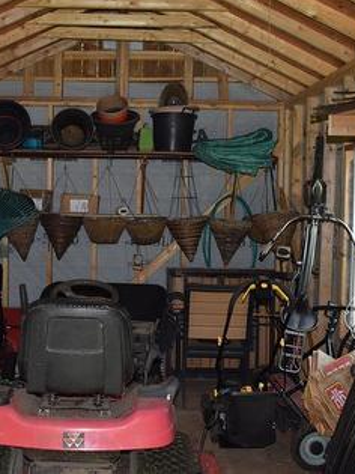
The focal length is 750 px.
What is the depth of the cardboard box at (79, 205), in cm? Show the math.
Edges: (60, 203), (98, 205)
Real span: about 39.0 cm
Apparent span = sqrt((98 - 60)^2 + (205 - 203)^2) = 38 px
Depth = focal length * real span / apparent span = 750 * 39.0 / 38 = 769.7 cm
